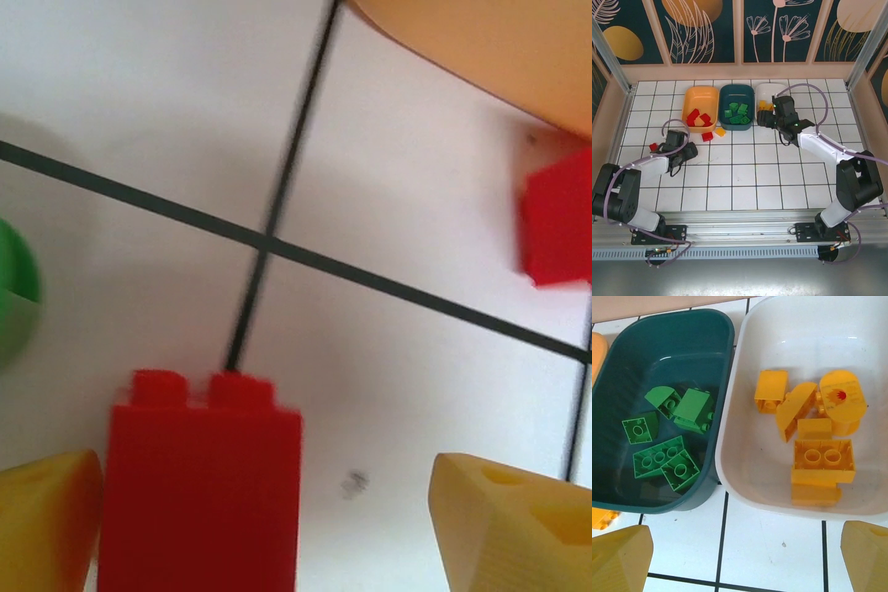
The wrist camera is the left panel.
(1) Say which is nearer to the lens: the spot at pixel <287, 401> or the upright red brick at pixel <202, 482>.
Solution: the upright red brick at pixel <202, 482>
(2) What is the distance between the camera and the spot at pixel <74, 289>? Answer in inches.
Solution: 4.0 in
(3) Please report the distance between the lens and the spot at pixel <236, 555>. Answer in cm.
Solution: 7.9 cm
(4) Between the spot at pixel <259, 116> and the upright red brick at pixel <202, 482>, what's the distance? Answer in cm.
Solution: 8.5 cm
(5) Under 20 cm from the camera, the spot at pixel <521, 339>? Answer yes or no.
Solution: yes
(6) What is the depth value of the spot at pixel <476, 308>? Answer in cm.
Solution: 13.4 cm
